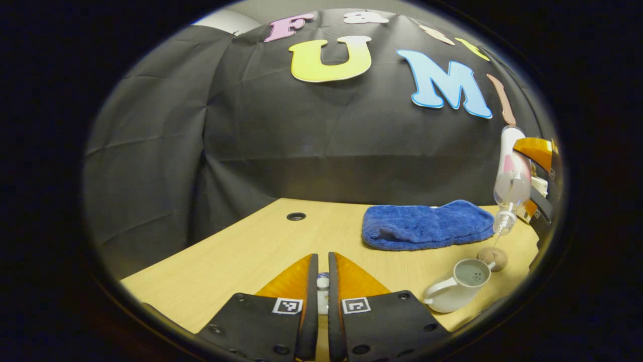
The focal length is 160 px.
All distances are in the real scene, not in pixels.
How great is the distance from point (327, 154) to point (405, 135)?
280 mm

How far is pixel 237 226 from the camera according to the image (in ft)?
1.378

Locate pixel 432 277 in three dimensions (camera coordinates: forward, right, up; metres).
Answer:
(0.182, 0.189, -0.181)

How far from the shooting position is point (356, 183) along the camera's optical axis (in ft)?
1.833

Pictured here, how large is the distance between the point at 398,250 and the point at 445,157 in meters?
0.389

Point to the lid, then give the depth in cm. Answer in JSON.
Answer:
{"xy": [322, 283], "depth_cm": 7.4}

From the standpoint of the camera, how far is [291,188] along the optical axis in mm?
651

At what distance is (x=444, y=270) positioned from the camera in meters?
0.190

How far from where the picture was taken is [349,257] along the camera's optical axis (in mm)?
284

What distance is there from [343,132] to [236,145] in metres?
0.448

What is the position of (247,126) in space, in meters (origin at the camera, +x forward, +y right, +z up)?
(0.570, -0.308, 0.274)

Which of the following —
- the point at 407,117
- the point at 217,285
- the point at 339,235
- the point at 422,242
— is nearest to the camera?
the point at 217,285

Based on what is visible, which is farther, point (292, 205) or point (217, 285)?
point (292, 205)

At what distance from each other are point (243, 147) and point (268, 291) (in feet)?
2.174

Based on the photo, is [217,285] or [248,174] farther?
[248,174]

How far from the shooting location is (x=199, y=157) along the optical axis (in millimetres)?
555

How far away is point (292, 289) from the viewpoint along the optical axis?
0.220ft

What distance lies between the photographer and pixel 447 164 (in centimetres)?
42.3
